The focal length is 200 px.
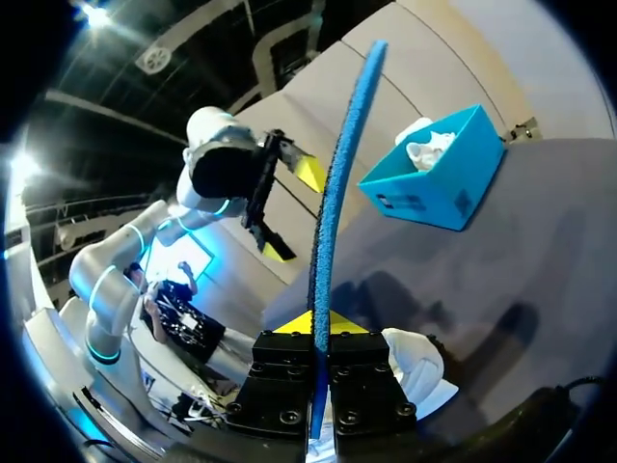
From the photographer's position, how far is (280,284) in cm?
205.2

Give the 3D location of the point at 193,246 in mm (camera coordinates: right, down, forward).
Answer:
(-1262, 90, 1701)

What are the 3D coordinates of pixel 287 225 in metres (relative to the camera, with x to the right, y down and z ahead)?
(-0.285, -0.100, 1.671)

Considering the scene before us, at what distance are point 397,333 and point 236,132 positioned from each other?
0.33 metres

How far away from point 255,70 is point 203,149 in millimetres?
5107

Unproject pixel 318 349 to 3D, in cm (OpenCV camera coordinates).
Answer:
(-0.2, 5.0, 8.0)

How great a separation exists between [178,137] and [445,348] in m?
5.18

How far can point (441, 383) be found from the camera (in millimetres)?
147

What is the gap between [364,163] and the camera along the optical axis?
72.35 inches

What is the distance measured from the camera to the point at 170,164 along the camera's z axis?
363.7 centimetres

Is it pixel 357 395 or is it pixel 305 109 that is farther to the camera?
pixel 305 109

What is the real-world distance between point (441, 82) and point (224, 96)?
442.8cm

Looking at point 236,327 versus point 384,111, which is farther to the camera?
point 236,327

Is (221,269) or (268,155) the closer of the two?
(268,155)

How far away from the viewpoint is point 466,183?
315 millimetres

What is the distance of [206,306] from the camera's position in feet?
5.90

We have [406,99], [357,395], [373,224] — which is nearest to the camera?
[357,395]

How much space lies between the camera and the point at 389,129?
1.66 meters

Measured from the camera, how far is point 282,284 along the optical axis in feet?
6.72

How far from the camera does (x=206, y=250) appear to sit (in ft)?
5.76

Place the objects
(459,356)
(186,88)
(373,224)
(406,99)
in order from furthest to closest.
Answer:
(186,88) → (406,99) → (373,224) → (459,356)

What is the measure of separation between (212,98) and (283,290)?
4653 mm

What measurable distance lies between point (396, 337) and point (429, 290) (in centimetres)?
18.9
